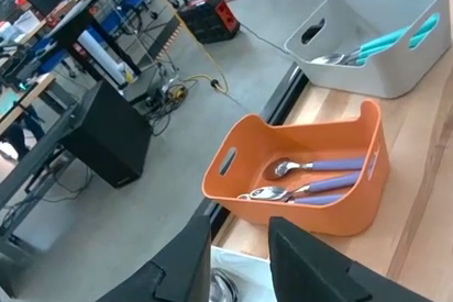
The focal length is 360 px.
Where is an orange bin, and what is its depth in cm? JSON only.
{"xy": [260, 143], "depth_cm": 50.9}
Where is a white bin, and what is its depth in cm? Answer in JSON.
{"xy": [364, 13], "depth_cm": 55.0}
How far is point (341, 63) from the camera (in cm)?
54.0
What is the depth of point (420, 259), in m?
0.324
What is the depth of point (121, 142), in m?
2.506
